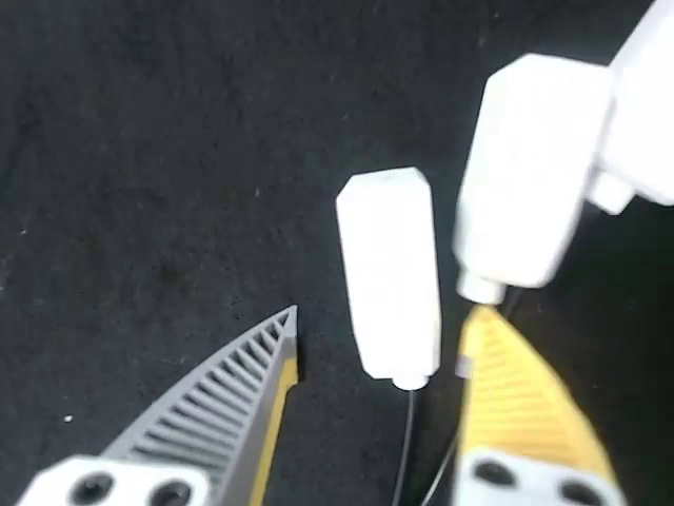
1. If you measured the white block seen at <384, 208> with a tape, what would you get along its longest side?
approx. 56 mm
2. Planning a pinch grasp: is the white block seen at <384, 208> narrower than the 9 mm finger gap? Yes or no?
no
